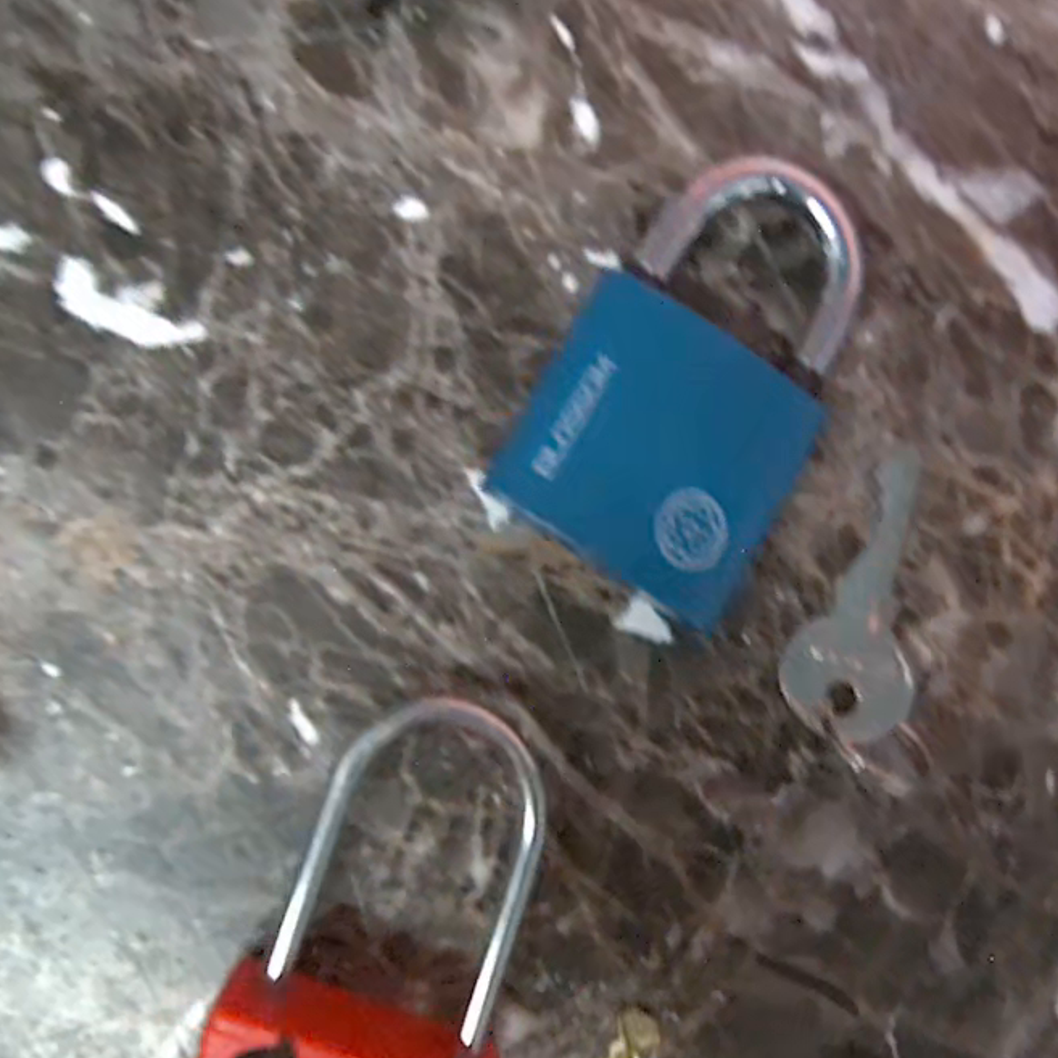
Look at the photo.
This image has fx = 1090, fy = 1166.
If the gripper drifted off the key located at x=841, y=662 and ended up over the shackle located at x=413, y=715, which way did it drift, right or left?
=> left
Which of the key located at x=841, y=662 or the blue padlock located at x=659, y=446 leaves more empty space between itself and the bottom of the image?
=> the blue padlock
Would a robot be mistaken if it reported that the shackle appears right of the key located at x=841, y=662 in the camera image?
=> yes
